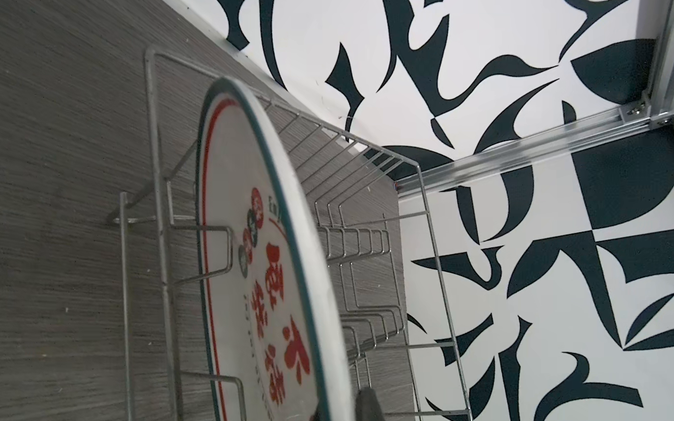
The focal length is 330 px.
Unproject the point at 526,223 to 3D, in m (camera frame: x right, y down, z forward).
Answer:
(0.325, 0.021, 0.549)

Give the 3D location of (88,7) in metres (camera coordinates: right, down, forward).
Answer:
(-0.179, -0.139, 0.249)

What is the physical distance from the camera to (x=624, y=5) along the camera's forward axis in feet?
1.16

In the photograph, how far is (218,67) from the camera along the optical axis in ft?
1.10

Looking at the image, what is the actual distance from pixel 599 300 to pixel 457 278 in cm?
20.9

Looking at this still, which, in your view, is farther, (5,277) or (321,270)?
(5,277)

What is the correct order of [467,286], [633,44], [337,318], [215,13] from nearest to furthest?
[337,318], [215,13], [633,44], [467,286]

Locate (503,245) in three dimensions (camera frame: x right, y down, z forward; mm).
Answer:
(291, 59, 561)

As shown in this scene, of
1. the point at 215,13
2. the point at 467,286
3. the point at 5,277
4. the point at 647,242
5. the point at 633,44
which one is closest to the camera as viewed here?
the point at 5,277

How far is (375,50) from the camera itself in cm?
40.6

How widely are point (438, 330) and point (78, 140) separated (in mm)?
565

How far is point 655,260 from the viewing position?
43.8 cm

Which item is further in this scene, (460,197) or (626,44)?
(460,197)

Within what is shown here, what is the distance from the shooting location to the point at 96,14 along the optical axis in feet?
0.82

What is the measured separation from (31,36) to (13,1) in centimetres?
2.0

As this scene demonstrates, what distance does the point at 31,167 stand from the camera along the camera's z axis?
201 millimetres

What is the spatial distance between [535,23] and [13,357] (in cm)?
52.3

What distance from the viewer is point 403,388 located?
494 mm

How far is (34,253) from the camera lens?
19.3 cm

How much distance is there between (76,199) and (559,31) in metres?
0.50

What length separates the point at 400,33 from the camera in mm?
385

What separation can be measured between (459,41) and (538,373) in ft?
1.50

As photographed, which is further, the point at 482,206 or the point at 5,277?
the point at 482,206
